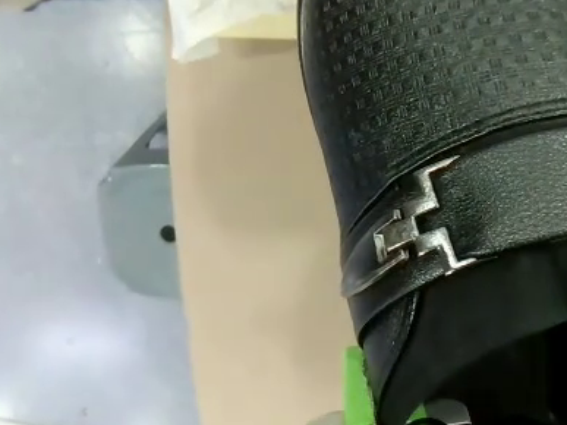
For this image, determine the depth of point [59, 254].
152cm

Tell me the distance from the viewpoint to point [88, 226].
147cm

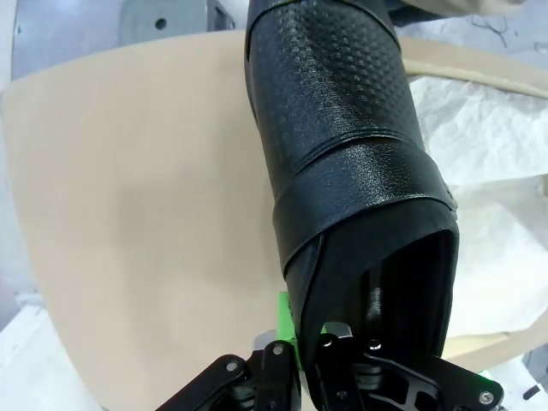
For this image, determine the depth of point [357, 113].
10cm

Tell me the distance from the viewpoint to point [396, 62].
11cm

